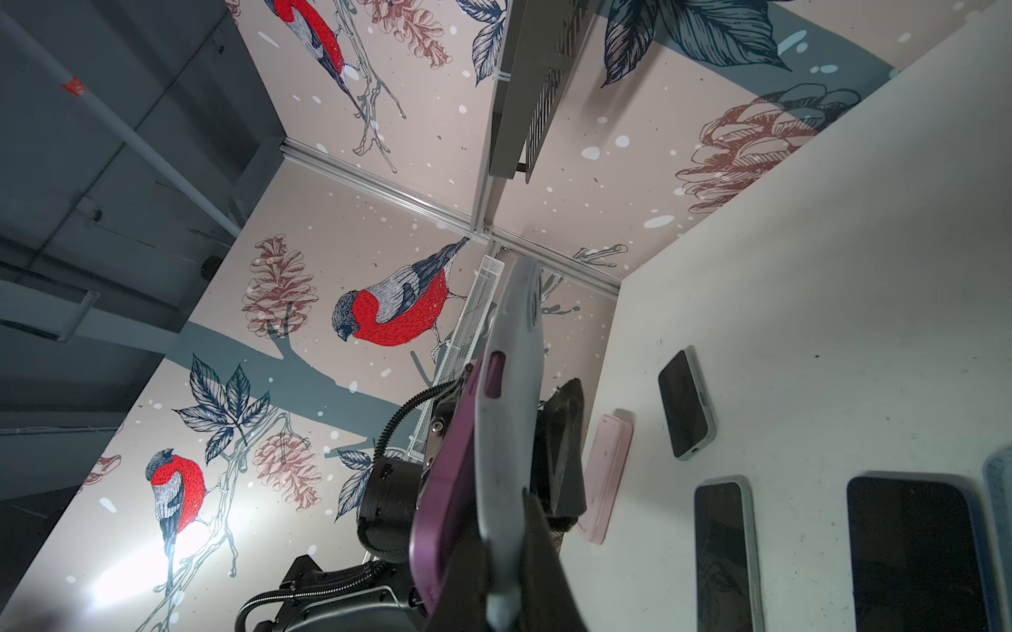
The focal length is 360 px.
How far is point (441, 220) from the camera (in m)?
0.95
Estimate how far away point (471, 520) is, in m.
0.08
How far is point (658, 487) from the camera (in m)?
0.52
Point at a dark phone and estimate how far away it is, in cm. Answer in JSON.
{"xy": [680, 391], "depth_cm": 52.8}
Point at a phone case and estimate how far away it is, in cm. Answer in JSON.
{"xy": [613, 437], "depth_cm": 64.4}
